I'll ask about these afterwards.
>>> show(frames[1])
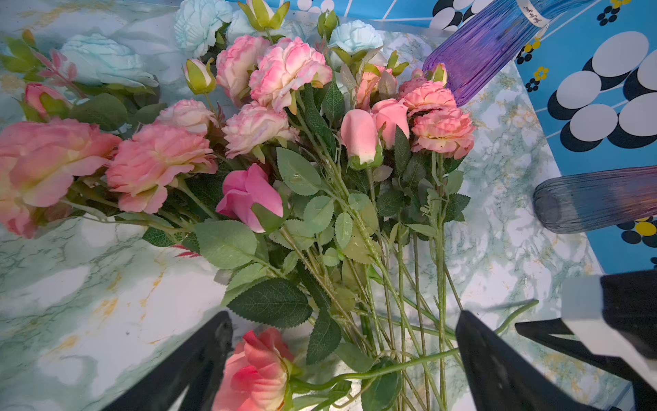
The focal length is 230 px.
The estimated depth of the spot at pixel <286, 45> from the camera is 8.1 inches.
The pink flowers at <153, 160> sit 6.6 inches from the camera.
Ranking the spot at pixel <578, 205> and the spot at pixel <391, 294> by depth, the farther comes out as the spot at pixel <578, 205>.
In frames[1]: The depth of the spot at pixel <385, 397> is 8.8 inches.
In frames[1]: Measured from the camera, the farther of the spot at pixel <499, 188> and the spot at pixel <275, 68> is the spot at pixel <499, 188>.
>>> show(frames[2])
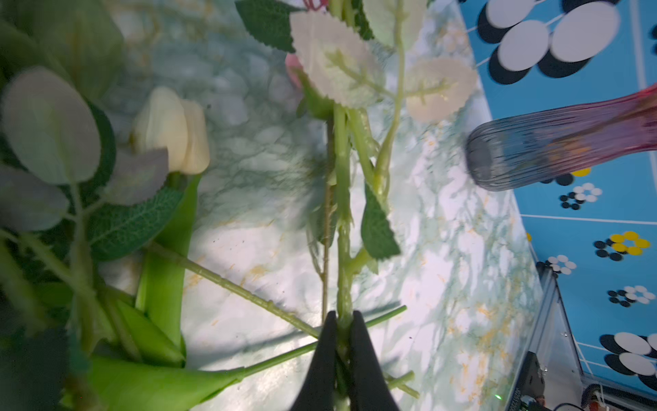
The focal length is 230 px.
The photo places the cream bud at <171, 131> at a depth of 4.6 inches.
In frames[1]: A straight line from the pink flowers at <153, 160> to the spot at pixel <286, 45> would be 5.5 inches long.
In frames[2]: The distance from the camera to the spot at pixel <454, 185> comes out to 13.3 inches.
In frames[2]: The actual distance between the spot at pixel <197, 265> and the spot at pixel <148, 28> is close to 5.7 inches.
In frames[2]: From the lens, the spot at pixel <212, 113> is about 6.4 inches away.
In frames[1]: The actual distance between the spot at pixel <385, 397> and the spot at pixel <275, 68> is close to 12.1 inches.
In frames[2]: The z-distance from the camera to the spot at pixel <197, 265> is 5.4 inches.
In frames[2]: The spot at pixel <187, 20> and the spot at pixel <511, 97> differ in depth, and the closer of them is the spot at pixel <187, 20>.
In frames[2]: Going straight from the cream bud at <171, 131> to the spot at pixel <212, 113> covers 2.0 inches.
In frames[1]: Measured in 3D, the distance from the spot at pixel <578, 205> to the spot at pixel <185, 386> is 22.9 inches.
